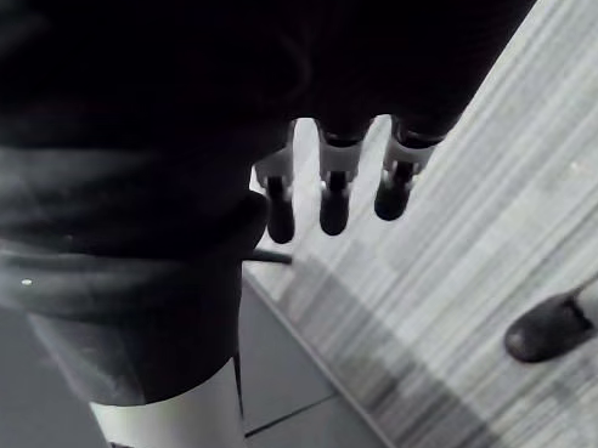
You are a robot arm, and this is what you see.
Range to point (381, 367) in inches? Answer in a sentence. Looking through the camera, point (381, 367) is about 25.0 inches away.
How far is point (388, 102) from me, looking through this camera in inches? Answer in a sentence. The picture puts point (388, 102) at a depth of 3.5 inches.
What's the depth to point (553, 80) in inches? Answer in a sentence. The picture puts point (553, 80) at a depth of 19.9 inches.
